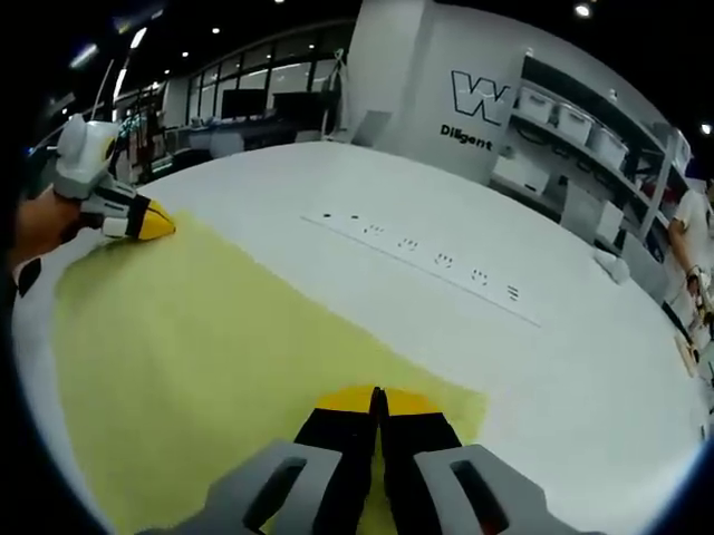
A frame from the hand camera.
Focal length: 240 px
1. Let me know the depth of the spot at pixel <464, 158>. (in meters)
1.980 m.
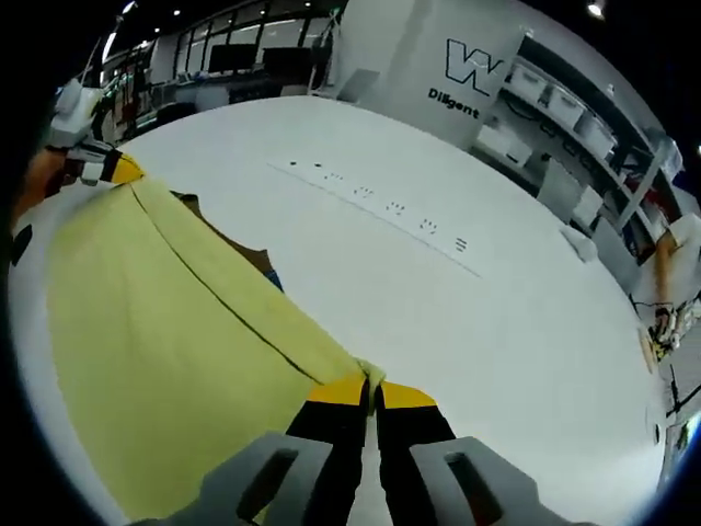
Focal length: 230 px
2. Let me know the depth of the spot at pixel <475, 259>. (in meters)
0.233 m.
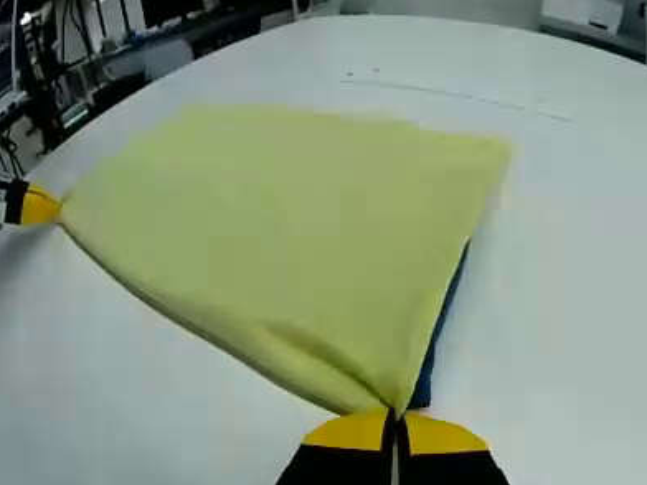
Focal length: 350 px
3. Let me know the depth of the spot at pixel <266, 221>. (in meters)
0.202 m.
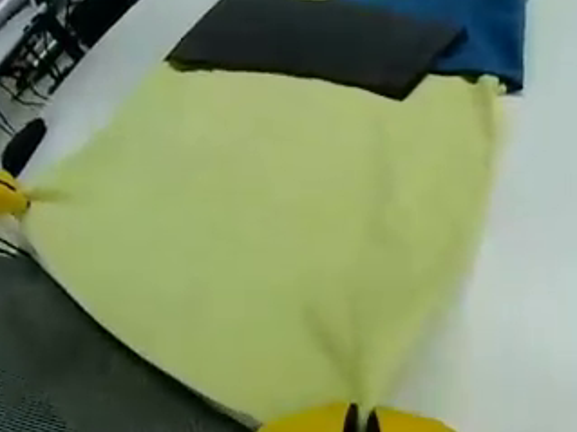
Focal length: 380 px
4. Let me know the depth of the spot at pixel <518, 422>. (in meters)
0.127 m.
